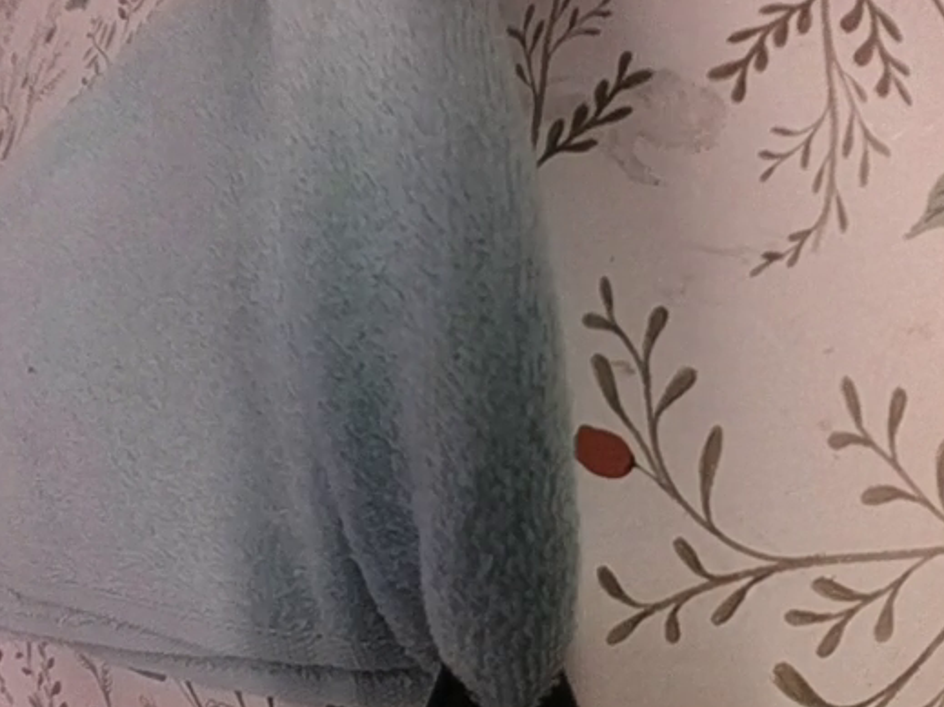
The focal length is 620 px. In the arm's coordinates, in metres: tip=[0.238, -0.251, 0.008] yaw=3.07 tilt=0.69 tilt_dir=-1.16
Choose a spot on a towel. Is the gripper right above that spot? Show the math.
Towel: at (253, 433)
Where the gripper would land: (515, 649)
Error right in the image: about -0.048 m
Error up in the image: about 0.038 m
Image right, in the arm's axes = (cos(yaw), sin(yaw)) = (cos(3.07), sin(3.07)) = (-0.997, 0.072)
Image up, in the arm's axes = (-sin(yaw), cos(yaw)) = (-0.072, -0.997)
Move = error right * image right + error up * image up = -0.048 * (-0.997, 0.072) + 0.038 * (-0.072, -0.997) = (0.045, -0.041) m
Goal = tip + move = (0.238, -0.251) + (0.045, -0.041) = (0.283, -0.292) m
Distance to move = sqrt(0.045^2 + (-0.041)^2) = 0.061 m
Lined up (within 0.02 m)? 0.061 >= 0.02, so no
